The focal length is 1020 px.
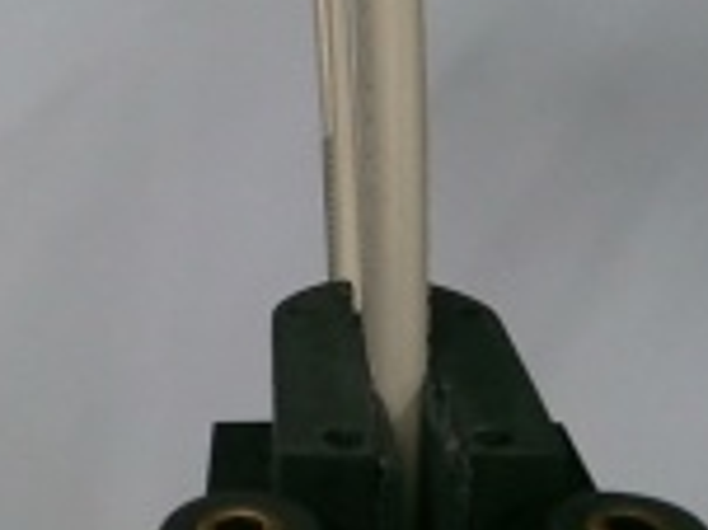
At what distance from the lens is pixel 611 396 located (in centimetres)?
32.2

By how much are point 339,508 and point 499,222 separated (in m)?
0.30

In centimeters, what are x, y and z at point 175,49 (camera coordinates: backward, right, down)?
(-44.4, -7.8, -9.4)

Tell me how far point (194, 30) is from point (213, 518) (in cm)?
40.5

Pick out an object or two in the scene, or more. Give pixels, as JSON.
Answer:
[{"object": "hanger", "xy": [386, 49]}]

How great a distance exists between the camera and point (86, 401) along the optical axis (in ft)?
1.04

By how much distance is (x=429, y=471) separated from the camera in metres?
0.08

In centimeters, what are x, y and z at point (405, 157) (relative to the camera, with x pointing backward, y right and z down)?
(-8.6, 0.4, -0.9)

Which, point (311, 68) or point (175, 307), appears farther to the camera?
point (311, 68)

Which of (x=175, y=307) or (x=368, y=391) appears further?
(x=175, y=307)

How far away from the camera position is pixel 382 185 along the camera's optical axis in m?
0.09

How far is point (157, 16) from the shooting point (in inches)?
18.11

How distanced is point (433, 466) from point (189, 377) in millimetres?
249

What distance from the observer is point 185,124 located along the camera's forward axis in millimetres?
410

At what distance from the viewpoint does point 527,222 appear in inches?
14.72

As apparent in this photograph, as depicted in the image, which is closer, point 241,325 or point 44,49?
point 241,325

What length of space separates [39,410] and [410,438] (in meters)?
0.25

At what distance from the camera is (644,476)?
30.3 cm
